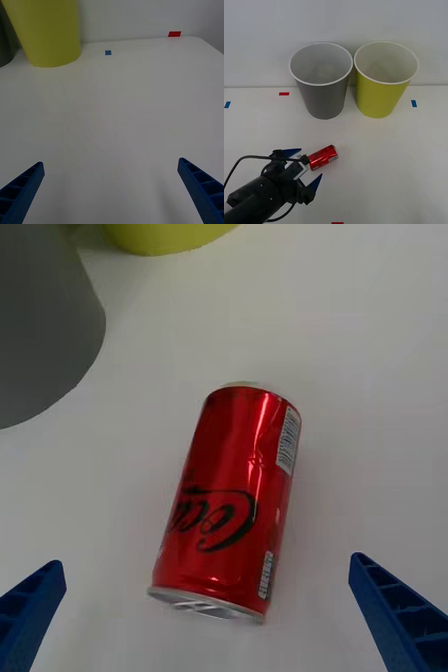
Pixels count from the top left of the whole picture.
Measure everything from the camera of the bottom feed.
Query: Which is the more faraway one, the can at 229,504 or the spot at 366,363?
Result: I think the spot at 366,363.
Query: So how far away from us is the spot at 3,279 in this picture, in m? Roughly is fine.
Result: The spot at 3,279 sits about 0.23 metres away.
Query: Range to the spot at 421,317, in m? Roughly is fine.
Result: Depth: 0.26 metres.
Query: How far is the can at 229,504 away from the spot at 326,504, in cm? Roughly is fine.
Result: approx 7 centimetres
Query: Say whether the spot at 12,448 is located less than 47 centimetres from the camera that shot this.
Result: Yep.
